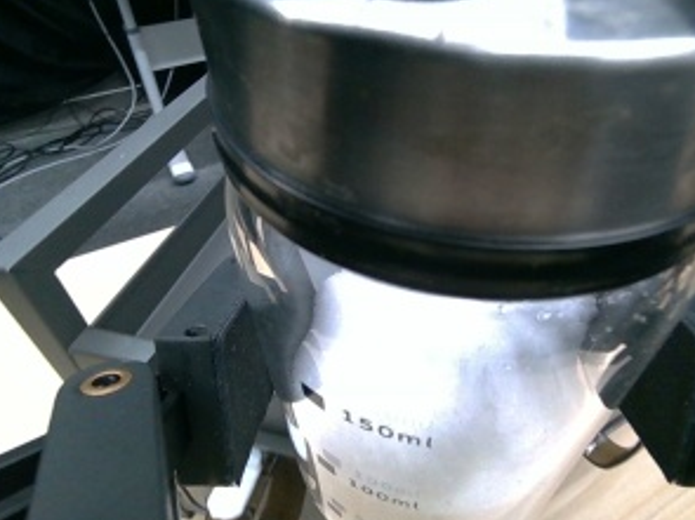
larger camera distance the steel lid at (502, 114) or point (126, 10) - Point (126, 10)
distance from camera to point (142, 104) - 2.00 m
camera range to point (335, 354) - 0.06 m
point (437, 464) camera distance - 0.07 m
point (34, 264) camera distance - 0.14 m
